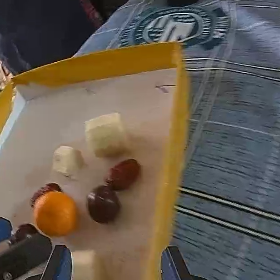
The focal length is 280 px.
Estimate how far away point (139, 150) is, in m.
0.249
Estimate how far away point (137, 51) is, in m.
0.274
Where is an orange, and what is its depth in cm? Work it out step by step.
Position in the image: (56, 214)
Edges: (55, 191), (55, 237)
Size in pixels = 237 - 191 = 46 px
True size ≈ 3.7 cm
Distance from the camera = focal length · true size / size in pixels = 280 · 3.7 / 46 = 22.5 cm
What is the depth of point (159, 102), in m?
0.270
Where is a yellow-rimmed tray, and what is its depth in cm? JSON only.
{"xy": [177, 140], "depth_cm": 20.4}
